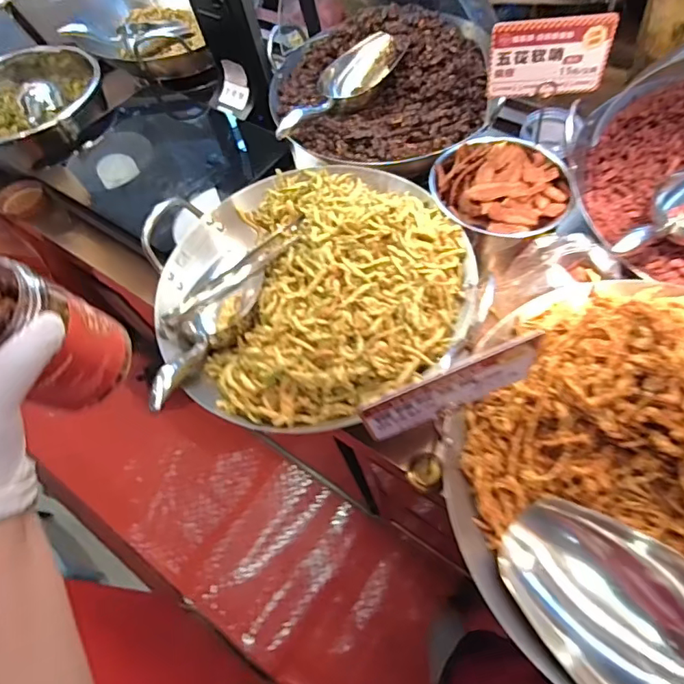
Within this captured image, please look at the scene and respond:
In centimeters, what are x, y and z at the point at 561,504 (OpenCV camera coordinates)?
(19.6, 14.3, 43.7)

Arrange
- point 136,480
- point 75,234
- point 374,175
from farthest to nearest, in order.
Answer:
1. point 136,480
2. point 75,234
3. point 374,175

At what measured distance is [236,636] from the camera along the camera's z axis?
127.7 cm

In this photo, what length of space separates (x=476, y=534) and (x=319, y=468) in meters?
0.990

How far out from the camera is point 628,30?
63.02 inches

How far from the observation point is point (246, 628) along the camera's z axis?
1281 mm

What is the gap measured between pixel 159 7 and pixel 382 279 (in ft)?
2.724

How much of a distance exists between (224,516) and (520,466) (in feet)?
3.800

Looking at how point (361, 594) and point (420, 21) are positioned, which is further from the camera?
point (361, 594)

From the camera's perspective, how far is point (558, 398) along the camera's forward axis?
44.3cm

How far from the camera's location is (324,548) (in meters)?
1.336

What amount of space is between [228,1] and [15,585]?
2.441 feet

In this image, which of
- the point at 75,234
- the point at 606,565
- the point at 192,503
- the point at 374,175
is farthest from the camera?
the point at 192,503

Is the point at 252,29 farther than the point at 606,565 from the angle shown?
Yes

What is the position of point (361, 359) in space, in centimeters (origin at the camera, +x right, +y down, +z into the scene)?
(2.3, 1.8, 53.4)

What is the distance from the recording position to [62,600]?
0.328 meters

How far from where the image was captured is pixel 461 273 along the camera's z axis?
58.8cm

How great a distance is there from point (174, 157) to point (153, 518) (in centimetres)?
106.2

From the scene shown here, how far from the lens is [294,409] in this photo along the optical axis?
1.737ft

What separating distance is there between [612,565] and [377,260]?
372mm

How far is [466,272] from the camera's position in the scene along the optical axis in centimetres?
58.4

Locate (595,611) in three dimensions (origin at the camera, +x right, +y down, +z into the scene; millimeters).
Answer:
(201, 211, 391)

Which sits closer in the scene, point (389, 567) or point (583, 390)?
point (583, 390)
